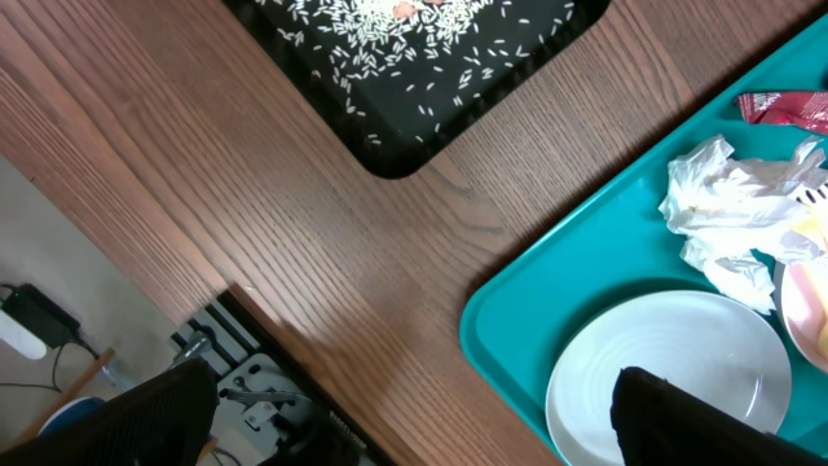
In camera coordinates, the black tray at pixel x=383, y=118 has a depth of 29.9 cm.
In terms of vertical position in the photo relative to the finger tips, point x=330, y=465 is further down.
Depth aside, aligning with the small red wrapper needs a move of 25.6 cm to the right and 2.5 cm up.
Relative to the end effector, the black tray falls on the left.
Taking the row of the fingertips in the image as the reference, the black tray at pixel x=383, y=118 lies above it.
